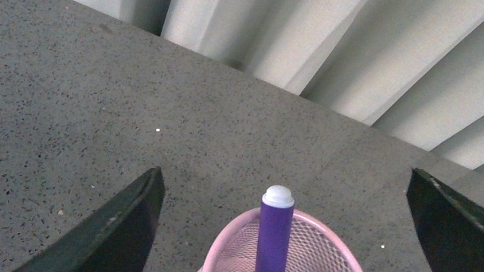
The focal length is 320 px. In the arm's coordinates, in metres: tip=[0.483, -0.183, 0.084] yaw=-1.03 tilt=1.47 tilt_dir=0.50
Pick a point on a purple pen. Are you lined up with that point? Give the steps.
Purple pen: at (276, 211)
Going straight down, the gripper lands at: (215, 263)
Gap right in the image ≈ 0.014 m
Gap up in the image ≈ 0.012 m
Image right, in the arm's axes = (cos(yaw), sin(yaw)) = (cos(-1.03), sin(-1.03)) = (0.515, -0.857)
Image up, in the arm's axes = (-sin(yaw), cos(yaw)) = (0.857, 0.515)
Move = gap right · image right + gap up · image up = 0.014 · (0.515, -0.857) + 0.012 · (0.857, 0.515) = (0.017, -0.006) m
Goal = tip + move = (0.483, -0.183) + (0.017, -0.006) = (0.500, -0.189) m
Distance to move = √(0.017² + (-0.006)²) = 0.018 m
Lined up (within 0.02 m)? 0.018 < 0.02, so yes
